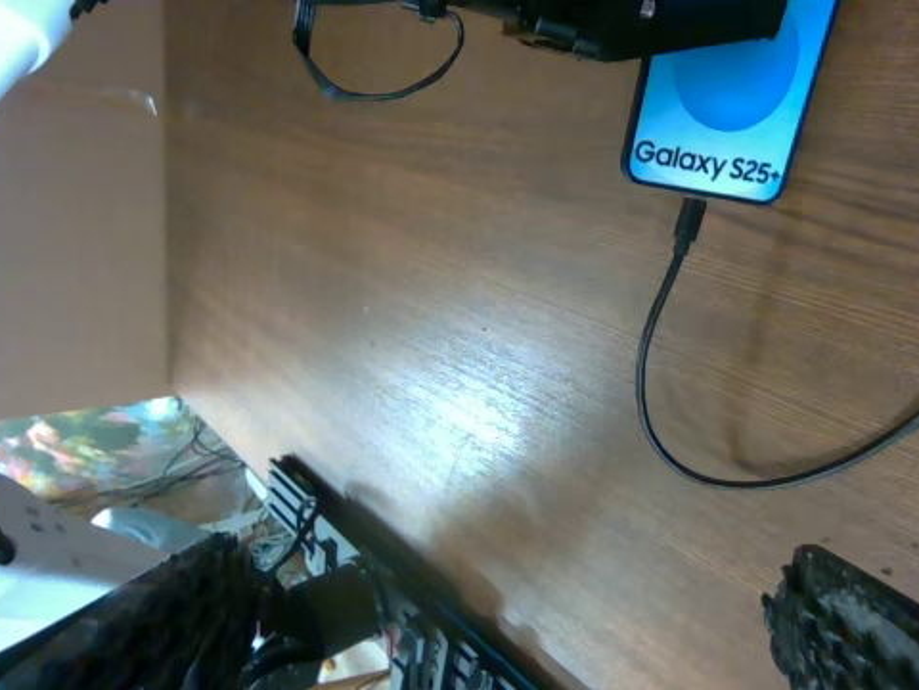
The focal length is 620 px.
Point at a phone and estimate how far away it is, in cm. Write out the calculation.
Location: (724, 94)
Endpoints: (642, 71), (807, 106)
Span in pixels = √((807 − 642)² + (106 − 71)²) = 169 px
Physical span ≈ 8.0 cm
Distance = focal length × physical span ÷ span in pixels = 620 × 8.0 ÷ 169 = 29.3 cm
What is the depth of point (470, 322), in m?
0.429
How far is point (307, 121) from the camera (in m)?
0.542
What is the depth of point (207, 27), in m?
0.657
